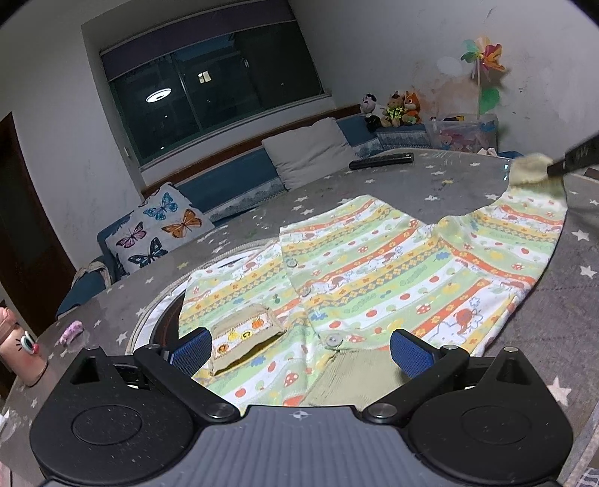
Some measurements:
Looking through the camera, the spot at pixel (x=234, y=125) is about 2.374 meters away.
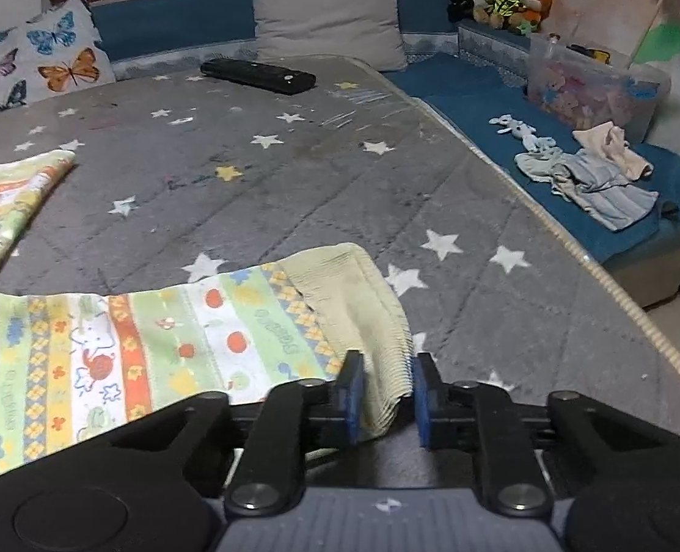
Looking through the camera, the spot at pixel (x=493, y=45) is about 1.585 meters away.
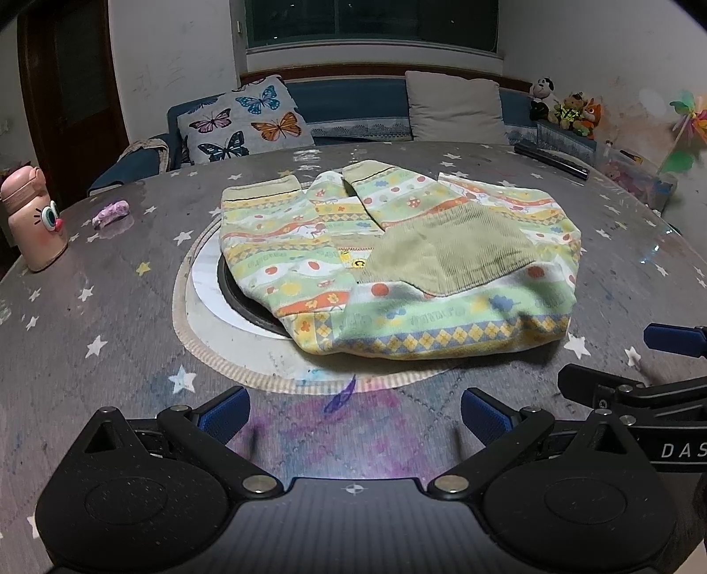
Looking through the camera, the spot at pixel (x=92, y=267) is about 0.304 meters away.
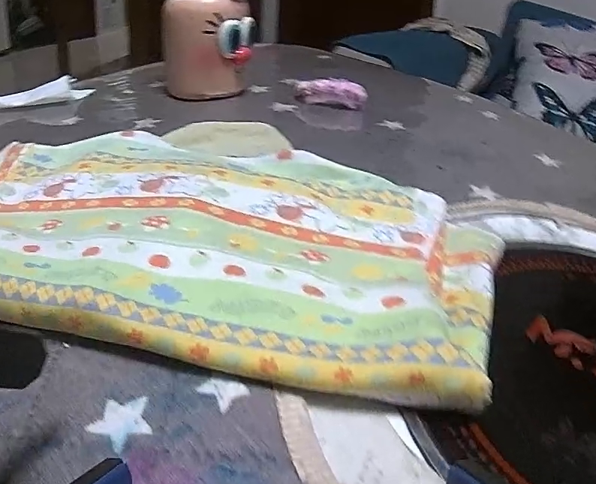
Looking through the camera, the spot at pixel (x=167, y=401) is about 0.203 meters away.
